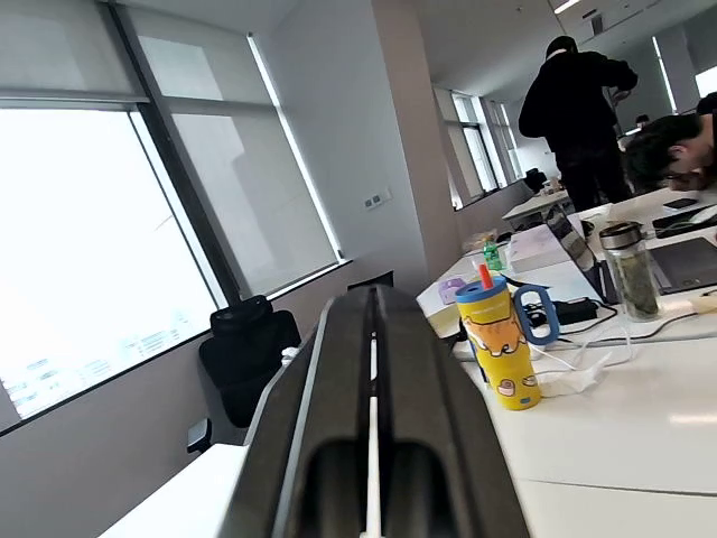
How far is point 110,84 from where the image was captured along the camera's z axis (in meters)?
1.813

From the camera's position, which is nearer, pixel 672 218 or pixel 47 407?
pixel 672 218

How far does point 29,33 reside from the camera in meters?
1.550

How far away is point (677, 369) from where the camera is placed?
488mm

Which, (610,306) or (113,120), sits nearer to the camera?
(610,306)

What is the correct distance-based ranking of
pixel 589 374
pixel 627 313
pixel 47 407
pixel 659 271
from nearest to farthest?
pixel 589 374
pixel 627 313
pixel 659 271
pixel 47 407

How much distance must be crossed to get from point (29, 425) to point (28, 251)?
74.9 centimetres

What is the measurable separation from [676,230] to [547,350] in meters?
0.732

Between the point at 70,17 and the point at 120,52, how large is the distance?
0.813ft

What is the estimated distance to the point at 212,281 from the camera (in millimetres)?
2133

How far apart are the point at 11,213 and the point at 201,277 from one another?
85.8 centimetres

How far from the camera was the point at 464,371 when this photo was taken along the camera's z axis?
69mm

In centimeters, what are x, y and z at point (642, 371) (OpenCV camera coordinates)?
(41.9, 13.1, 51.5)

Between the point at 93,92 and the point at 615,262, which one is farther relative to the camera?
the point at 93,92

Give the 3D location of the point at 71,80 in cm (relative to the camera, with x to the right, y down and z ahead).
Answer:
(-147.2, -102.4, 168.0)

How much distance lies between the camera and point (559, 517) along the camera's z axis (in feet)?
1.162

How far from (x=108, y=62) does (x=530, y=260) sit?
2.338 meters

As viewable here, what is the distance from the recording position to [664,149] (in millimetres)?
1122

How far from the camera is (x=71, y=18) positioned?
1.686 meters

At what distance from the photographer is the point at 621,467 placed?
1.246ft

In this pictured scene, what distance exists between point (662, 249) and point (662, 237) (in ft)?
0.441

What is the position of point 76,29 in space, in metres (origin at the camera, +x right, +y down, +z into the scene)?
(-1.481, -1.309, 1.705)

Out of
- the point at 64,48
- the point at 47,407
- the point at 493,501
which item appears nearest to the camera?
the point at 493,501
